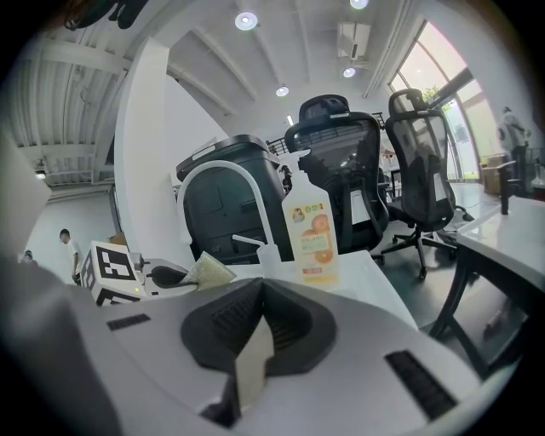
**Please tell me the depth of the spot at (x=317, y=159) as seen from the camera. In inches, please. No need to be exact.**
About 23 inches.

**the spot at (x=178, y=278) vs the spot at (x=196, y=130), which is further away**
The spot at (x=196, y=130).

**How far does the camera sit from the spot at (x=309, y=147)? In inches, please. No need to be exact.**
About 22 inches.

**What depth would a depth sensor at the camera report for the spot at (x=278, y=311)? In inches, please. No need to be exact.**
About 3 inches.

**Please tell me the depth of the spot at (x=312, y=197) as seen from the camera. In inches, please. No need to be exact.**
About 9 inches.

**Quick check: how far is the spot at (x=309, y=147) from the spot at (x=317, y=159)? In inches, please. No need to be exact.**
About 3 inches.

